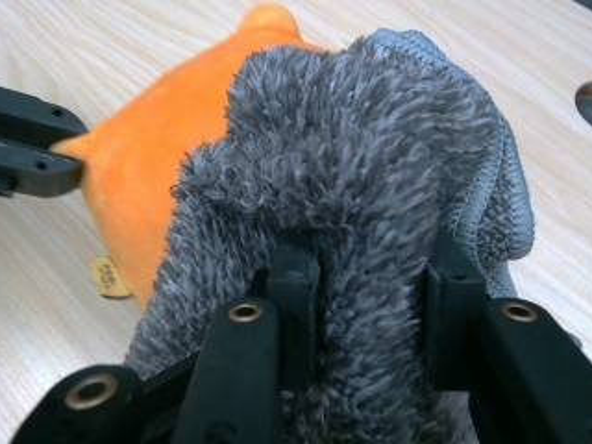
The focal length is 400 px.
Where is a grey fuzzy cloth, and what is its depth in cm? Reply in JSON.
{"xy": [365, 156], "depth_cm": 8.1}
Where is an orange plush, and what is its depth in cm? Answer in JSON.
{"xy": [134, 150], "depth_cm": 13.3}
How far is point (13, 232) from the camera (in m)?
0.213
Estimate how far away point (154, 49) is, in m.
0.274
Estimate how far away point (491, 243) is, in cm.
10.7
